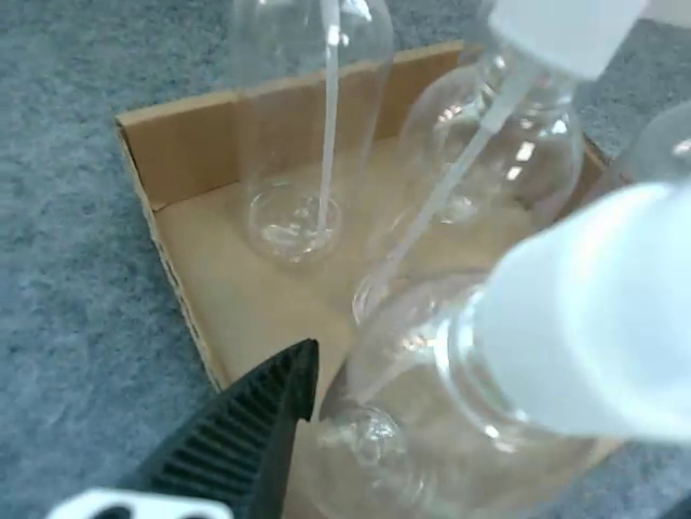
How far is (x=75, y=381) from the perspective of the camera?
152mm

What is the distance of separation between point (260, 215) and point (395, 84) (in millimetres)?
77

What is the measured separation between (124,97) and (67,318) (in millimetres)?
105

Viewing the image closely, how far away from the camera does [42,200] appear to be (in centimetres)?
18.2

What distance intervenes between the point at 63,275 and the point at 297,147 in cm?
9.5

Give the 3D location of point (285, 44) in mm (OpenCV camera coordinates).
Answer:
(-17, -52, 117)

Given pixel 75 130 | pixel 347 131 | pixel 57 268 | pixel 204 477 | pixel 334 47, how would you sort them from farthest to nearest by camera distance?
pixel 75 130
pixel 57 268
pixel 347 131
pixel 334 47
pixel 204 477

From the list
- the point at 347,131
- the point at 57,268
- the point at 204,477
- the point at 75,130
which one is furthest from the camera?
the point at 75,130

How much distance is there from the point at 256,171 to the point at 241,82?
0.04 meters

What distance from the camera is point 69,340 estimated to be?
15.8 centimetres

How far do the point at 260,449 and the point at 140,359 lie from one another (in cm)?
8.6

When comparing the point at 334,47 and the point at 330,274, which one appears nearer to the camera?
the point at 334,47

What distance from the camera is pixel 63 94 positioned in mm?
211

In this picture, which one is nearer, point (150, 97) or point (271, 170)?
point (271, 170)

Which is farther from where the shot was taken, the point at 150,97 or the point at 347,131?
the point at 150,97

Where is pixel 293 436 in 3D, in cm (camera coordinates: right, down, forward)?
(-1.4, 3.7, 10.4)

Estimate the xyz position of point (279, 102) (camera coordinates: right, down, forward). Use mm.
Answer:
(-21, -42, 130)

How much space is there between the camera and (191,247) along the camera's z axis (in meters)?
0.18

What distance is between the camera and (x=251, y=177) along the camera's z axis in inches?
6.60

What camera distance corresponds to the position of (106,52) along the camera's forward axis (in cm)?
22.8

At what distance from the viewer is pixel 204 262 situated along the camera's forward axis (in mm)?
178

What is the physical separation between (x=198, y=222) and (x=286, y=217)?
0.03 metres

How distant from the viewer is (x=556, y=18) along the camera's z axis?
0.08m
